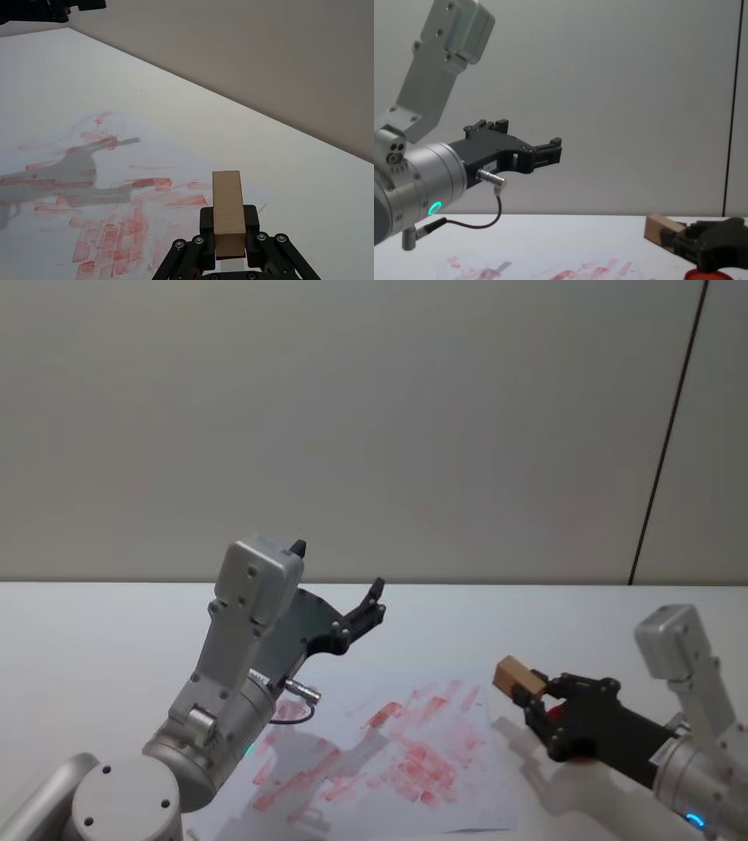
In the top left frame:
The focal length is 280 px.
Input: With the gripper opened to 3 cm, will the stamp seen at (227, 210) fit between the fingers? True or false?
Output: True.
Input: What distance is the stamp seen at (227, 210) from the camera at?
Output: The depth is 6.1 in.
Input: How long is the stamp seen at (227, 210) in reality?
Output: 2.0 in, roughly.
